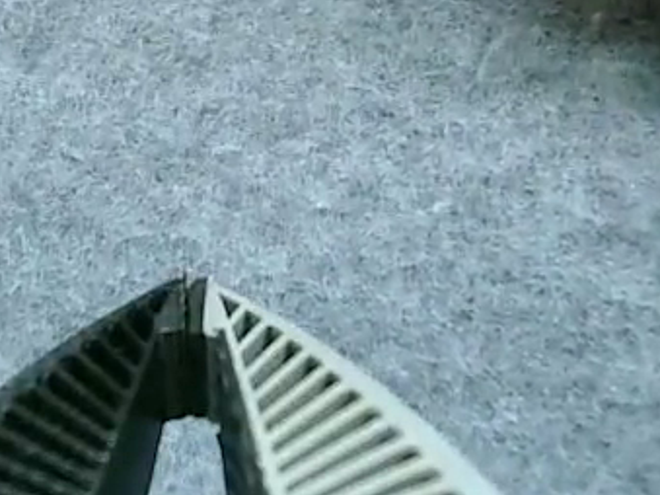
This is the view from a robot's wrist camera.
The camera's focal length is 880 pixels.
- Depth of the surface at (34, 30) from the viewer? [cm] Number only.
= 17.1
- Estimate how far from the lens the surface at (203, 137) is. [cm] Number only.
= 16.7
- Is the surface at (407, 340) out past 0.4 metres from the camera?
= No.
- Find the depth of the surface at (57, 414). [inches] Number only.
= 3.8
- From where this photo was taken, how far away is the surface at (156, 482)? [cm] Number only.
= 14.9
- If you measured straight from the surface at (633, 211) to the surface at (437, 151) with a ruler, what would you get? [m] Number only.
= 0.036
